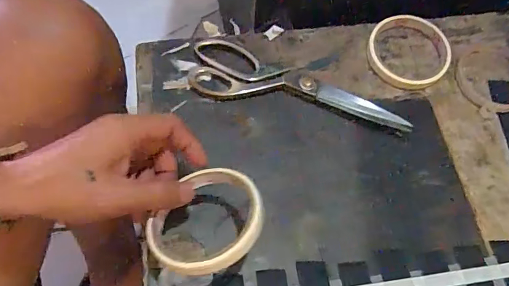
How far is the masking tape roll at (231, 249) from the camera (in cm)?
31.9
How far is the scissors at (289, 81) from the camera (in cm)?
44.6
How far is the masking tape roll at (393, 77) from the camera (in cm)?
46.8
